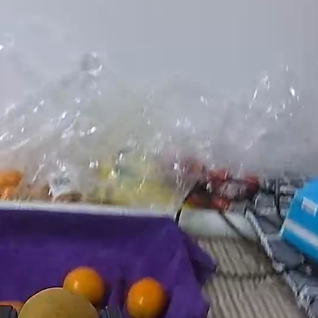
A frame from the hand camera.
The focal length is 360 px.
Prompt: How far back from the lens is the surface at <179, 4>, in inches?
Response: 20.8 inches

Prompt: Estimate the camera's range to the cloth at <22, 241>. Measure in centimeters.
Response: 36.4 centimeters

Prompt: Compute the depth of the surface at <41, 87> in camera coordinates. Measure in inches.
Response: 19.6 inches

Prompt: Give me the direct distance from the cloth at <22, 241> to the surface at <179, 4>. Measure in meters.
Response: 0.414 meters

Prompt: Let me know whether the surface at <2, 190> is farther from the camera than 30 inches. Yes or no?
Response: no

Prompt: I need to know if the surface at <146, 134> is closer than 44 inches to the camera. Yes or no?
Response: yes

